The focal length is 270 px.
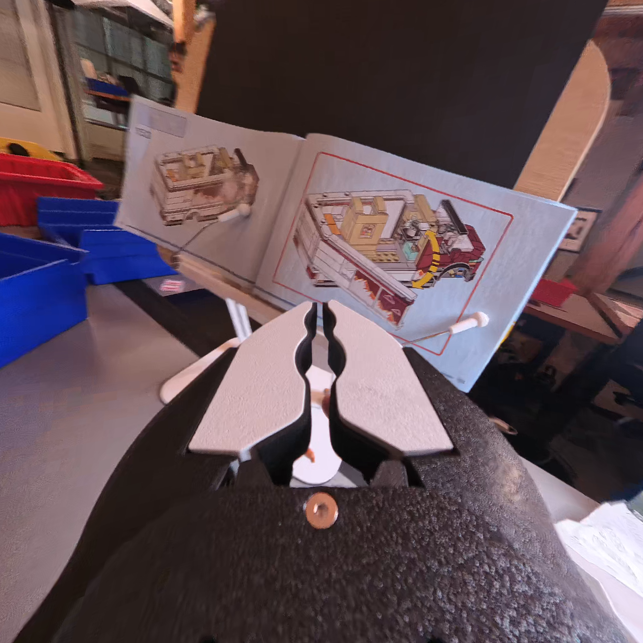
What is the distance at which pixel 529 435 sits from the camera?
4.704 feet

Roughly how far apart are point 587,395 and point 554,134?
4.509 feet

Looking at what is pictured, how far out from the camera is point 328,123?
205 millimetres

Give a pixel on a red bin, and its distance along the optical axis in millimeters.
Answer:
[34,188], 547 millimeters

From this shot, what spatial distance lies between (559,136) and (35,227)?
865 millimetres

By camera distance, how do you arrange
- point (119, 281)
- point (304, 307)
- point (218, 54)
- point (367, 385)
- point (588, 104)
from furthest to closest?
point (119, 281) → point (218, 54) → point (588, 104) → point (304, 307) → point (367, 385)

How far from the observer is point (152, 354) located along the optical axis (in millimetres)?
372

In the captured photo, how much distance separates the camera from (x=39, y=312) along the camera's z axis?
1.049 feet

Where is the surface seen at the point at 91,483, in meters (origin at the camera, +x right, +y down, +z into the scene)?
(-0.193, 0.136, 0.226)

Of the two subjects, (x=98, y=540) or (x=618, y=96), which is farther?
(x=618, y=96)

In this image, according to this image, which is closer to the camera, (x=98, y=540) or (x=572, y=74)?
(x=98, y=540)

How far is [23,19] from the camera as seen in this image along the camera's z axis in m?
4.499

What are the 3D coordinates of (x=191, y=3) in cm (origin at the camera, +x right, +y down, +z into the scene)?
(-154.0, -375.1, 318.5)

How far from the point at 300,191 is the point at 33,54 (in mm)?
8179

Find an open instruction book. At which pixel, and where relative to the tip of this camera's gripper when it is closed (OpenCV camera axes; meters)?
[382,243], offset (0.043, -0.046, 0.042)

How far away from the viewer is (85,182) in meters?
0.597

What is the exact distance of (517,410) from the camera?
1594mm

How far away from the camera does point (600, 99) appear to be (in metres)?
0.149

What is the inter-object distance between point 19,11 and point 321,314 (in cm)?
828.9
